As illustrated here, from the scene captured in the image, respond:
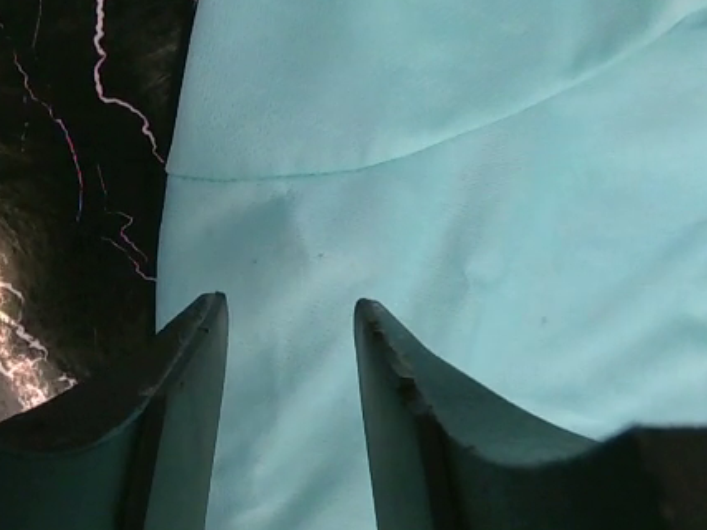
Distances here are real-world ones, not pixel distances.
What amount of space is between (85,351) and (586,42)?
17.0 cm

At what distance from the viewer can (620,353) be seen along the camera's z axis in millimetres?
238

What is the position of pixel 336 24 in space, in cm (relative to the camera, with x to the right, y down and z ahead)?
(-0.4, -6.4, 16.7)

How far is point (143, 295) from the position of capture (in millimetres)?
172

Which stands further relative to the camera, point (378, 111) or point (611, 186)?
point (611, 186)

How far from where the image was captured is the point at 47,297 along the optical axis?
0.163 meters

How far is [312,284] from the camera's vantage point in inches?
7.47

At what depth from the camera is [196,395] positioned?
0.353ft

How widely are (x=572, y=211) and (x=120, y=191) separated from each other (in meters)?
0.146

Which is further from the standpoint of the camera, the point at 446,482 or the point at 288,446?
the point at 288,446

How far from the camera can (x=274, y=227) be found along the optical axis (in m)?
0.180

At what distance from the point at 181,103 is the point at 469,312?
111 mm

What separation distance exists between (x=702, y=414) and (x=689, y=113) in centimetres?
11.9

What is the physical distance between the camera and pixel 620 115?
0.691ft

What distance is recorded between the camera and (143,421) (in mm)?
77

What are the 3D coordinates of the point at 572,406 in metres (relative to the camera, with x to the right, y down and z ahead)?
(0.076, 0.049, 0.235)

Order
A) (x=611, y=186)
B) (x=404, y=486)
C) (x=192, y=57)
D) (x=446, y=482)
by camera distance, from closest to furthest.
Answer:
(x=446, y=482), (x=404, y=486), (x=192, y=57), (x=611, y=186)

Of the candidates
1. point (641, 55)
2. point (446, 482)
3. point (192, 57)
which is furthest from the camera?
point (641, 55)

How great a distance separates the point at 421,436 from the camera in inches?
3.02

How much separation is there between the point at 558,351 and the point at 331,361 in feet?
0.272

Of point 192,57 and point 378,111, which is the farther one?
point 378,111

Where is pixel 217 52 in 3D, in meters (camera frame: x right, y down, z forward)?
(-0.034, -0.053, 0.156)
